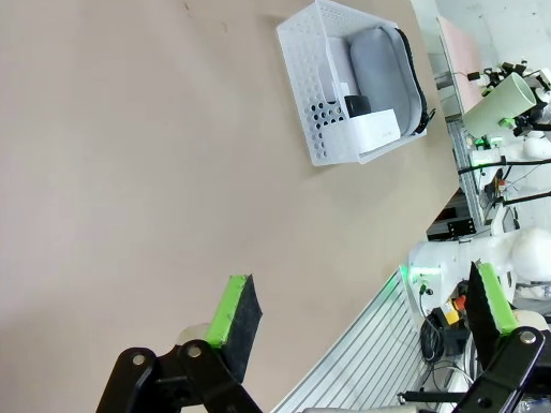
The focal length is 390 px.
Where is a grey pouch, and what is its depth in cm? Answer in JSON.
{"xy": [377, 75], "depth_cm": 63.2}
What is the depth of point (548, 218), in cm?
274.5
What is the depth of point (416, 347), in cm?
99.5
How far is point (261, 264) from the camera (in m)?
0.393
